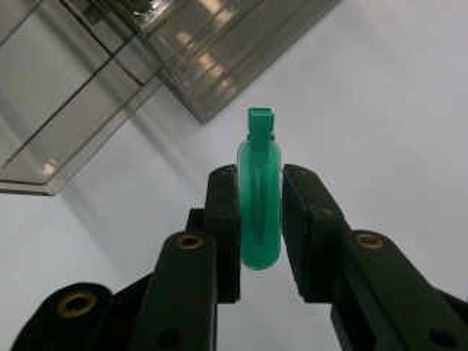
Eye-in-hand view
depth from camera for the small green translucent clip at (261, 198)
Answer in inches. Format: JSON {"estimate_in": 3.5}
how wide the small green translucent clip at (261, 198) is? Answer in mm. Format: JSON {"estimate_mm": 12}
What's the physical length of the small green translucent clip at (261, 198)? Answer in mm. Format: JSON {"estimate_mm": 45}
